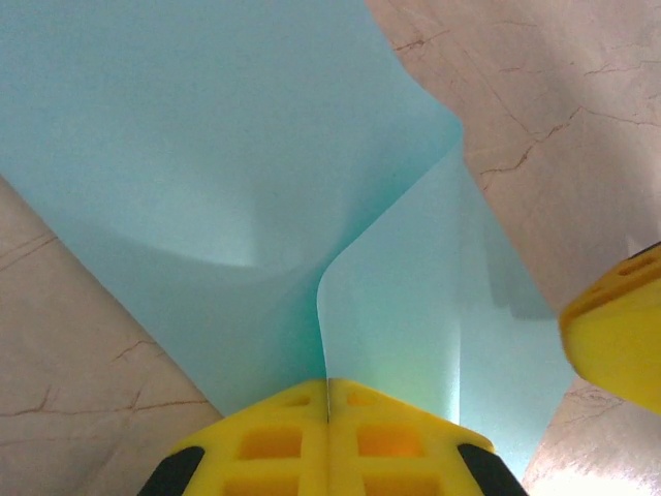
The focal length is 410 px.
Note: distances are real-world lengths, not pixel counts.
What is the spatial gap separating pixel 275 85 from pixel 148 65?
29 mm

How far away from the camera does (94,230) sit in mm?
77

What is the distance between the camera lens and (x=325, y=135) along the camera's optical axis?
0.104 meters

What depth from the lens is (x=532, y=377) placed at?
0.133 metres

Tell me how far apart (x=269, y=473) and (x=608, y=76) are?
20.5cm

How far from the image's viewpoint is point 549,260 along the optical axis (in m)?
0.143

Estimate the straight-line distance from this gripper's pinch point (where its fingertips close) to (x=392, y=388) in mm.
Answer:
22

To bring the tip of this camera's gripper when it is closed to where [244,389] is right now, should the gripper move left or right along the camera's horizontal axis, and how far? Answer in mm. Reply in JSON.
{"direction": "left", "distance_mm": 18}

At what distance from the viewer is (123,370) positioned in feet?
0.254

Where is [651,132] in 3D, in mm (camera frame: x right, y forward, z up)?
(153, 188, 55)

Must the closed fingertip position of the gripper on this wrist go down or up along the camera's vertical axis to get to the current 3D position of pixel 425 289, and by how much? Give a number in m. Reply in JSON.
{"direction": "up", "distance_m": 0.024}

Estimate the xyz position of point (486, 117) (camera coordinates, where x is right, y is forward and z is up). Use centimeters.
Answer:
(5.4, 13.3, 4.4)

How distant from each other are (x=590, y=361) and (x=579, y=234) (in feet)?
0.229

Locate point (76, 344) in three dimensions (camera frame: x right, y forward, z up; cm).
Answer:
(-4.6, 7.4, -1.8)

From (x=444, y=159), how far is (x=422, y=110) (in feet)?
0.053

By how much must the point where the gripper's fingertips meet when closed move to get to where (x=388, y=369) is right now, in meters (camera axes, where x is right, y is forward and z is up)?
(0.016, 0.014, 0.004)

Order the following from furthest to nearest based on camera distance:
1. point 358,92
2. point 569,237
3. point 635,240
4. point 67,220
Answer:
point 635,240
point 569,237
point 358,92
point 67,220

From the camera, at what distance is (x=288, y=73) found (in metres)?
0.100

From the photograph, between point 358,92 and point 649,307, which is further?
point 358,92

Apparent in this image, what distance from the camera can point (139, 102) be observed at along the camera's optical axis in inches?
3.27

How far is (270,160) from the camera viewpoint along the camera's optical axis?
0.096 meters

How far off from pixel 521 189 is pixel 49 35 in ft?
0.448

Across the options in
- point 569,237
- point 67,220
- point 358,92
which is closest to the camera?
point 67,220

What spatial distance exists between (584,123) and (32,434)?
0.651 feet

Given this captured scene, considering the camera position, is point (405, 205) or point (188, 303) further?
point (405, 205)

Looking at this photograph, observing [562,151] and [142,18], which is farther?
[562,151]

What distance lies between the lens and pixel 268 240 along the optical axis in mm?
94
